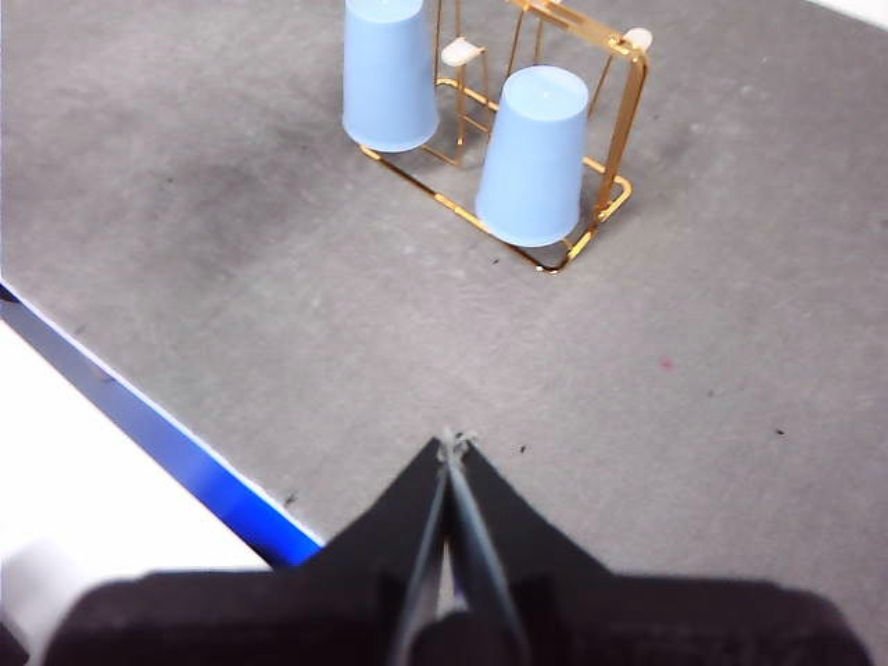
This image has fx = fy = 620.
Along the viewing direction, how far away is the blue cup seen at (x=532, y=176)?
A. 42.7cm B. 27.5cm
A
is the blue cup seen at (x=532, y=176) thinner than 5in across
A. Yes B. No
A
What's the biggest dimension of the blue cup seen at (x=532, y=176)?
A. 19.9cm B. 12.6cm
B
